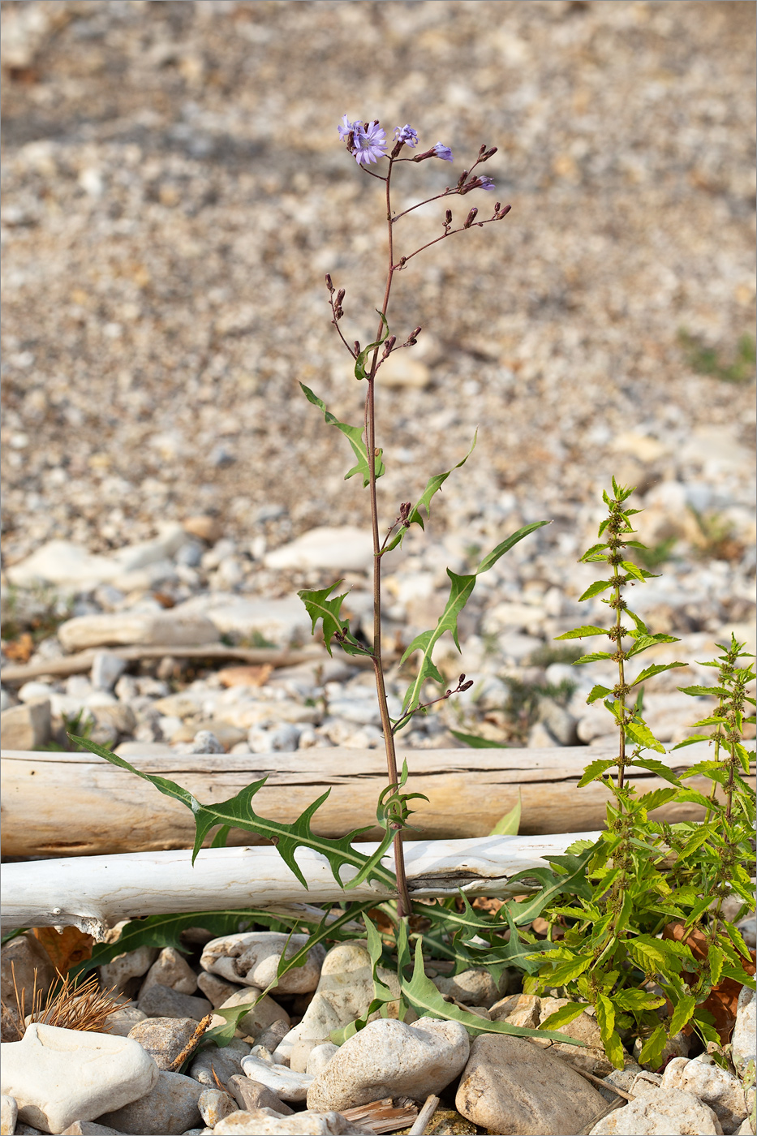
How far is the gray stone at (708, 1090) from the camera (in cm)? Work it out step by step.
Opposite edges: (670, 1061), (747, 1116)
True size ≈ 22.6 cm
Size in pixels = √((747 - 670)² + (1116 - 1061)²) = 95 px
Focal length ≈ 930 px
Depth = focal length · true size / size in pixels = 930 · 22.6 / 95 = 221.2 cm
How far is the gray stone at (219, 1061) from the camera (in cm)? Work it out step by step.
Opposite edges: (188, 1071), (243, 1071)
True size ≈ 14.4 cm
Size in pixels = 243 - 188 = 55 px
Depth = focal length · true size / size in pixels = 930 · 14.4 / 55 = 243.5 cm
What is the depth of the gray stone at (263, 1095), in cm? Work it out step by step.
Opposite edges: (227, 1083), (293, 1112)
True size ≈ 17.7 cm
Size in pixels = √((293 - 227)² + (1112 - 1083)²) = 72 px
Depth = focal length · true size / size in pixels = 930 · 17.7 / 72 = 228.6 cm
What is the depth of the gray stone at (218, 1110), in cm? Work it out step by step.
Opposite edges: (201, 1117), (231, 1096)
True size ≈ 8.7 cm
Size in pixels = √((231 - 201)² + (1117 - 1096)²) = 37 px
Depth = focal length · true size / size in pixels = 930 · 8.7 / 37 = 218.7 cm
